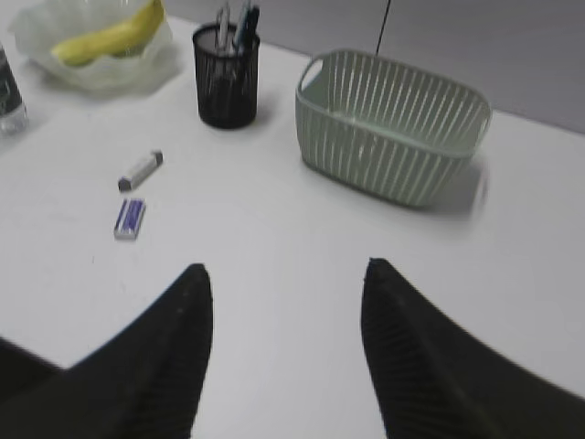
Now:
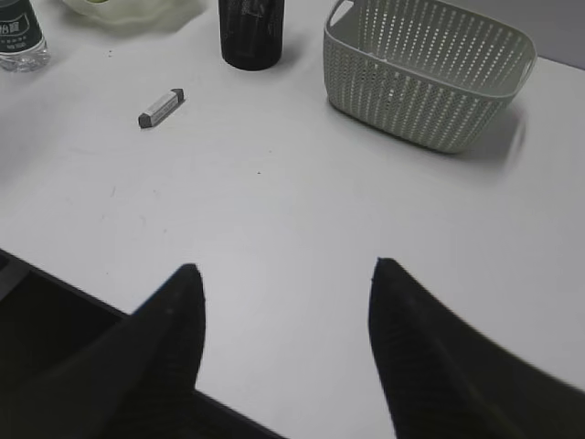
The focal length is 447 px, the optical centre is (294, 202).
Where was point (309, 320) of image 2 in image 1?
[290, 379]
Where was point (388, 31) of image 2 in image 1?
[356, 92]
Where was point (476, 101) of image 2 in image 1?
[439, 158]
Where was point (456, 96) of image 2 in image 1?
[421, 154]
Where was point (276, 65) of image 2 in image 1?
[251, 124]
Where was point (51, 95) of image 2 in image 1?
[30, 159]
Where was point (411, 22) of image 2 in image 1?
[376, 83]
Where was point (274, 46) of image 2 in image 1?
[249, 106]
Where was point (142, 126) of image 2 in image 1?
[121, 191]
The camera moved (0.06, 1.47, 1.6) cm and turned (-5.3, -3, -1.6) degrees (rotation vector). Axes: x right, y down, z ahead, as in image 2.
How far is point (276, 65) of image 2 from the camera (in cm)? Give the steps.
Same point in image 1: (251, 124)
Lens distortion: small
Without the rotation = (251, 124) rotated by (5.3, 3, 1.6) degrees = (277, 80)
Parallax in y = 80 - 65 = 15 px
Pixels from centre = 80 - 202 = -122 px
Depth = (focal length * move down - pixels from centre * move ahead) / parallax = (447 * 1.47 - (-122) * 1.6) / 15 = (657.09 - (-195.2)) / 15 = 852.29 / 15 = 56.8 cm
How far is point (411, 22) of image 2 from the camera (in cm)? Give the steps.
Same point in image 1: (376, 83)
Lens distortion: small
Without the rotation = (376, 83) rotated by (5.3, 3, 1.6) degrees = (407, 39)
Parallax in y = 39 - 22 = 17 px
Pixels from centre = 39 - 202 = -163 px
Depth = (focal length * move down - pixels from centre * move ahead) / parallax = (447 * 1.47 - (-163) * 1.6) / 17 = (657.09 - (-260.8)) / 17 = 917.89 / 17 = 54.0 cm
